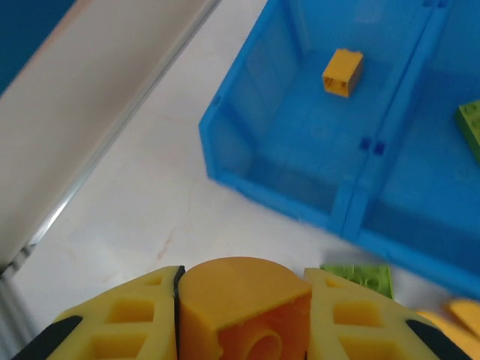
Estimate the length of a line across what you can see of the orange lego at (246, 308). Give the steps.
Real size: about 3.0 cm
Edges: (179, 308), (310, 308)
Apparent size = 310 - 179 = 131 px
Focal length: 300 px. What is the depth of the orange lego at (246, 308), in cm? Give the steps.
Distance from the camera = focal length * real size / apparent size = 300 * 3.0 / 131 = 6.9 cm
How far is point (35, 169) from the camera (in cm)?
49.1
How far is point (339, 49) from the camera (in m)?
0.34
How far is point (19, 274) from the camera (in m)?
0.46
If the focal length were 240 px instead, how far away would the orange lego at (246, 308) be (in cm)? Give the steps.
Distance from the camera = focal length * real size / apparent size = 240 * 3.0 / 131 = 5.5 cm
